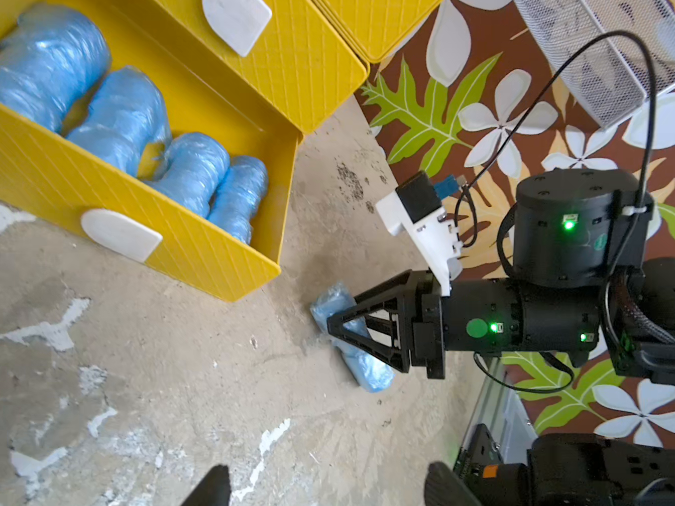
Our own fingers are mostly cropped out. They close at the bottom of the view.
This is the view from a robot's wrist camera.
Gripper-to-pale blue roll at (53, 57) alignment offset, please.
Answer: 16.4 cm to the left; 11.4 cm up
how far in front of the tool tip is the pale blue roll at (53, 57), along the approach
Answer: 17.3 cm
